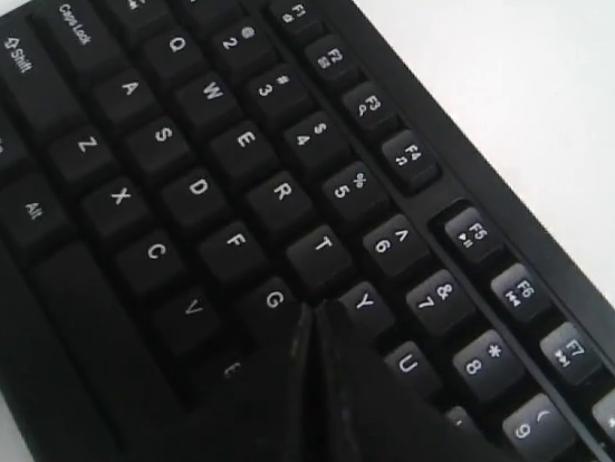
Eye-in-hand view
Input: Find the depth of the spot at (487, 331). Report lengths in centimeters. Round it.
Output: 14
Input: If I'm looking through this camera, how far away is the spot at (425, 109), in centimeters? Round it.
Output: 16
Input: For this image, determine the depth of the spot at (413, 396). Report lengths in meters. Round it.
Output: 0.08
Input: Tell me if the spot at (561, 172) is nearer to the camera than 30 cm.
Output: Yes.
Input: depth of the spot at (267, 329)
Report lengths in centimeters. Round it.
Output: 14
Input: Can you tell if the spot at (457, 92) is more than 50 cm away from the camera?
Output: No.
